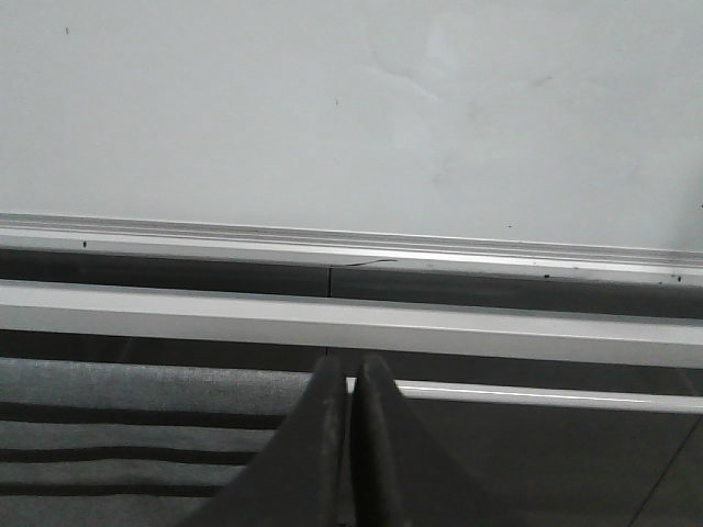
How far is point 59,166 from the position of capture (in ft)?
0.794

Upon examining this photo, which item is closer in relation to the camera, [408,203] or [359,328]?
[408,203]

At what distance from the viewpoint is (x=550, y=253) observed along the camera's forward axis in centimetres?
26.0

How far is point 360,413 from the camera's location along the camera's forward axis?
0.318ft

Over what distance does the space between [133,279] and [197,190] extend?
7.4 centimetres

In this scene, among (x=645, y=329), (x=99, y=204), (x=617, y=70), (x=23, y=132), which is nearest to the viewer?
(x=617, y=70)

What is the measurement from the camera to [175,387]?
32.4 centimetres

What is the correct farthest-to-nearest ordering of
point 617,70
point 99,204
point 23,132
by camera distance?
point 99,204 > point 23,132 > point 617,70

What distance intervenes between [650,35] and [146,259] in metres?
0.240

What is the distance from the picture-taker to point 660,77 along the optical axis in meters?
0.213

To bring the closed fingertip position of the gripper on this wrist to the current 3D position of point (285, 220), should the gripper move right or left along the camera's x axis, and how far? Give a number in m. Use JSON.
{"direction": "left", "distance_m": 0.031}

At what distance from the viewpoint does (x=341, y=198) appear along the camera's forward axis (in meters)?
0.247

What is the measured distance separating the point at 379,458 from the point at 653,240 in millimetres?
228

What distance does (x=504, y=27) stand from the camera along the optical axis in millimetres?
204

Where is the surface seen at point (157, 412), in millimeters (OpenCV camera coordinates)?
(-119, 105, 335)

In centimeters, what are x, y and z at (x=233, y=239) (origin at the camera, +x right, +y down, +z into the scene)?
(-5.7, -0.1, 26.1)

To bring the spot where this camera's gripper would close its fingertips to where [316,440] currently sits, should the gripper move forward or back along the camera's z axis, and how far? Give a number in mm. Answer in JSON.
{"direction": "back", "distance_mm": 37}

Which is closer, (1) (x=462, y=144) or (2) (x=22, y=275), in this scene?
(1) (x=462, y=144)

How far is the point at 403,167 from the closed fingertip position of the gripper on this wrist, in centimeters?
14.0

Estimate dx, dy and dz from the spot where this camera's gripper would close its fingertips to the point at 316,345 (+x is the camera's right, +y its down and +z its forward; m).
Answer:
(-0.019, 0.024, 0.183)

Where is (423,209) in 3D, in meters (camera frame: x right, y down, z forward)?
(0.033, -0.015, 0.250)

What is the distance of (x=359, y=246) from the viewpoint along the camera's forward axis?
0.261m

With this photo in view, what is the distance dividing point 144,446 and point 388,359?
17.3cm

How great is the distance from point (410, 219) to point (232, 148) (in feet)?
0.283

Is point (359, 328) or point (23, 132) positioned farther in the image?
point (359, 328)

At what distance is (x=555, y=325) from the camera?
28.9 centimetres

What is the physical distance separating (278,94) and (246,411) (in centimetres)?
20.2
